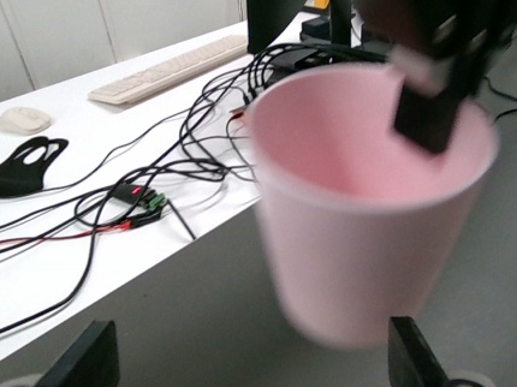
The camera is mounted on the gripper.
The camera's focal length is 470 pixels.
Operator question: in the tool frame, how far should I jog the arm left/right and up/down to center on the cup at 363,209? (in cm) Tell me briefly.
You'd move 3.9 cm right and 4.9 cm up.

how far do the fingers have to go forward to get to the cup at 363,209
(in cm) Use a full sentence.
The forward offset of the cup at 363,209 from the gripper's fingertips along the tool axis is 0.6 cm.

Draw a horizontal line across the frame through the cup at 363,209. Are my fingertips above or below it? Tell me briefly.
The fingertips appear below the cup at 363,209 in the frame.

